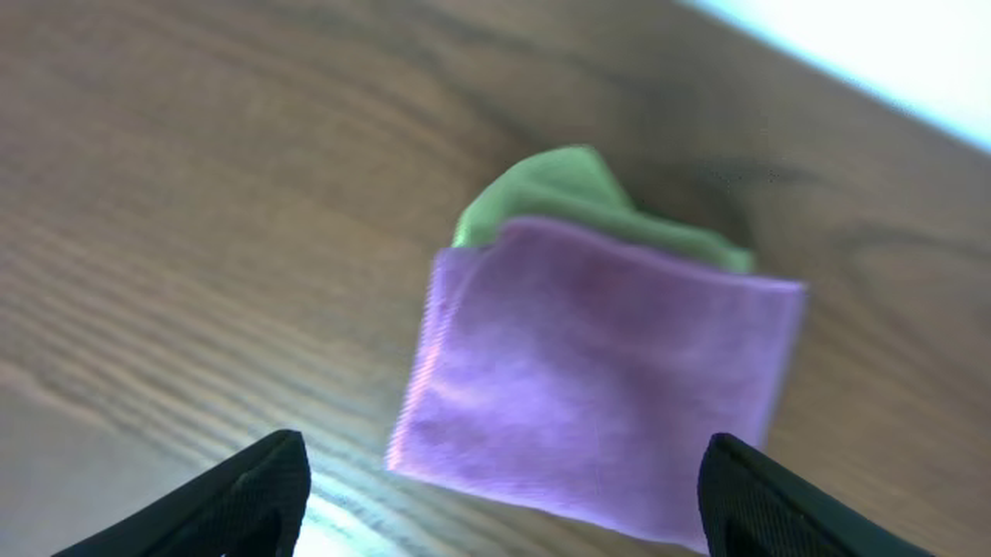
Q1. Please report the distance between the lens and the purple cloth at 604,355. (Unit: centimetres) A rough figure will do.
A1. 21 cm

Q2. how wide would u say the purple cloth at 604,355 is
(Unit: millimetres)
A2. 152 mm

